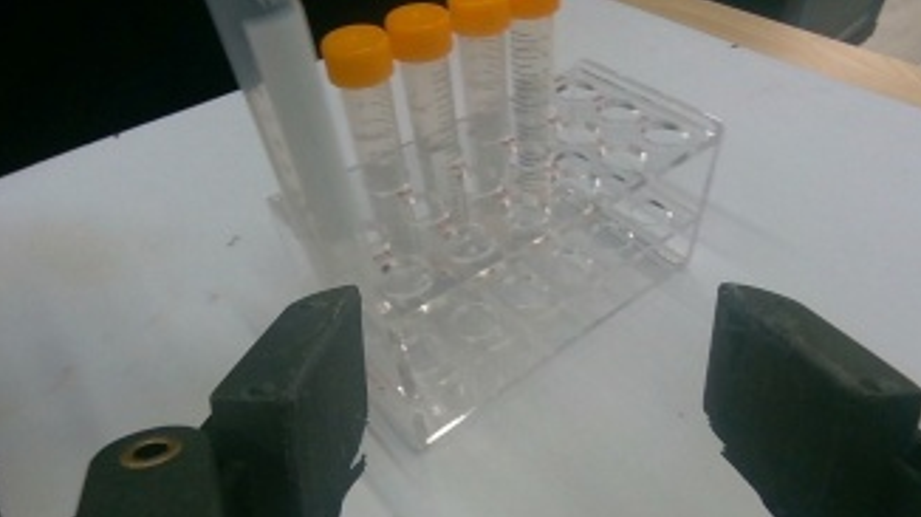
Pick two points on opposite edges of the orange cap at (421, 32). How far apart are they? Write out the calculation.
True size ≈ 1.9 cm
Opposite edges: (388, 32), (450, 32)
Size in the image = 450 - 388 = 62 px
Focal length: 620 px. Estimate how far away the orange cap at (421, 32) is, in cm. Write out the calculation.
Depth = focal length · true size / size in the image = 620 · 1.9 / 62 = 19.0 cm
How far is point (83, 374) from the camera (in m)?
0.26
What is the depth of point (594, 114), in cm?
24.9
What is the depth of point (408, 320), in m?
0.18
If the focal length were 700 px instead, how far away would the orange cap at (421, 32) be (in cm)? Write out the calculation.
Depth = focal length · true size / size in the image = 700 · 1.9 / 62 = 21.5 cm
